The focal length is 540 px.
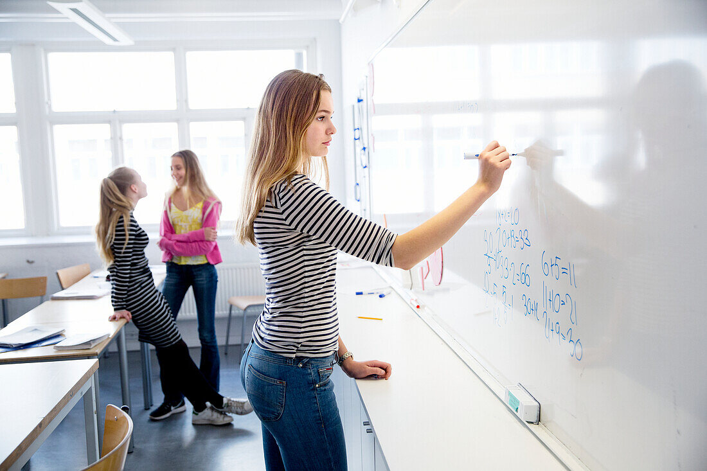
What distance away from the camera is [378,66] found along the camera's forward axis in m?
2.82

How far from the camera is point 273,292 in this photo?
4.08 feet

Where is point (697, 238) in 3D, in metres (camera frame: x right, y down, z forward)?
(0.44, 0.00, 0.70)

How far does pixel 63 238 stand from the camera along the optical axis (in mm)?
4758

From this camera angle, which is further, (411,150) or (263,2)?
(263,2)

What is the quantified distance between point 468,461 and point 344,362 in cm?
52

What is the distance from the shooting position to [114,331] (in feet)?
8.44

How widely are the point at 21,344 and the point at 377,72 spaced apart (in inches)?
83.1

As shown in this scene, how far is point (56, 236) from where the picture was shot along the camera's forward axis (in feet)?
16.0

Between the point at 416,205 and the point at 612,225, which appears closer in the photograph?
the point at 612,225

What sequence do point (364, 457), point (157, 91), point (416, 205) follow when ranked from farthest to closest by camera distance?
point (157, 91) → point (416, 205) → point (364, 457)

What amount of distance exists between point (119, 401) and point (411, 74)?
283cm

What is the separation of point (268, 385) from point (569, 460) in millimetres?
631

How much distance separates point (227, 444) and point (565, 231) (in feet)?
8.05

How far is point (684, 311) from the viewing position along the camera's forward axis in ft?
2.39

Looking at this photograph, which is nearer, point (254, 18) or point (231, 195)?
point (254, 18)

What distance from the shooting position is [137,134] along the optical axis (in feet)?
16.0

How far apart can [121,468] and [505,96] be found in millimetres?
1326

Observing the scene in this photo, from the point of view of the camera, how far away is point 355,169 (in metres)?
4.02

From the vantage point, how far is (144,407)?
3.40m

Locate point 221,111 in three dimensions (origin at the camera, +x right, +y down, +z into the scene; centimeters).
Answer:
(-118, -111, 488)

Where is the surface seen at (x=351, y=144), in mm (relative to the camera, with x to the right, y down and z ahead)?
(-17, -686, 4121)

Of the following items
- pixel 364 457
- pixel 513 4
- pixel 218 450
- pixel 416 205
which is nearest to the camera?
pixel 513 4
